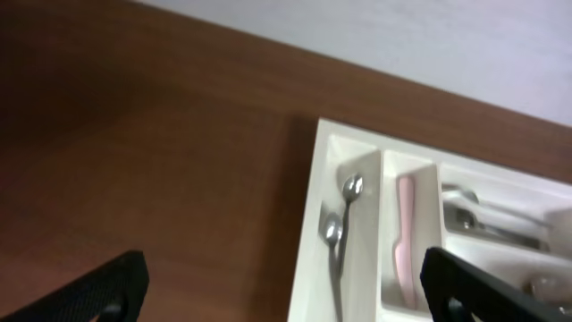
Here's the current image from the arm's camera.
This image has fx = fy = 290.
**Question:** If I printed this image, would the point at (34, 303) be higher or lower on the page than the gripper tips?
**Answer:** The point at (34, 303) is lower in the image.

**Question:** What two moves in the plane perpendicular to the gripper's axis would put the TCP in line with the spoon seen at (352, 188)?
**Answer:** Go 9.0 centimeters to the right and 13.4 centimeters down.

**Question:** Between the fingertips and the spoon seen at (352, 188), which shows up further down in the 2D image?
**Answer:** In the 2D image, the fingertips appear further down.

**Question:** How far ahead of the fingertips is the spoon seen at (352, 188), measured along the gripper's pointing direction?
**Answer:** 26.9 centimeters more.

